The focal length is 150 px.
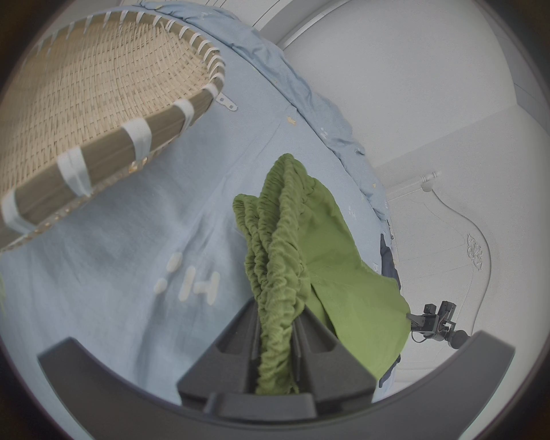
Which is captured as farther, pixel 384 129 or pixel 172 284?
pixel 384 129

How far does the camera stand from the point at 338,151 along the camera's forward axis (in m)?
0.473

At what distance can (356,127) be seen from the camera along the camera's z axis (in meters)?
1.202

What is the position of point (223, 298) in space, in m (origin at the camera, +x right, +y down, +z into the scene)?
(-0.043, 0.065, 0.111)

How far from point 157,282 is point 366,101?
5.599ft

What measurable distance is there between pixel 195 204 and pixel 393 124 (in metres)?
1.806

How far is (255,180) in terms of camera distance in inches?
7.02

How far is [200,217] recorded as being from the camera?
0.118 m

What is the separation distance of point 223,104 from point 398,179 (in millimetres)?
1632

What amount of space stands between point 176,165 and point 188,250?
7.6 cm

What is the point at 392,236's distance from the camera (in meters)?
0.858

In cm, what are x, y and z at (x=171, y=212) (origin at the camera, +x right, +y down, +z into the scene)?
(-8.1, -0.6, 10.2)

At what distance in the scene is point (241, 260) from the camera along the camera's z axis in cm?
13.4

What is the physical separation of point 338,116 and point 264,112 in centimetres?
51.7

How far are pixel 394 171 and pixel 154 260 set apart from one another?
1868 mm

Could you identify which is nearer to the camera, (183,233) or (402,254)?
(183,233)

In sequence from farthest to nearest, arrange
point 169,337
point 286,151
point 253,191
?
point 286,151 → point 253,191 → point 169,337

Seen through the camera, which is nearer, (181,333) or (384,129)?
(181,333)

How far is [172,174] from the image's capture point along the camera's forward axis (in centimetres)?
10.9

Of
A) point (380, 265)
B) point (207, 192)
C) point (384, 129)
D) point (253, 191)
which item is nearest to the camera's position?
point (207, 192)

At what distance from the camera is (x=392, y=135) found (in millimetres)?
1145

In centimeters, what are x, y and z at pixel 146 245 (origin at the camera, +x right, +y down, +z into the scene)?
(-9.1, 1.8, 8.3)

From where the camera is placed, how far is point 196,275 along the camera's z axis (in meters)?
0.102
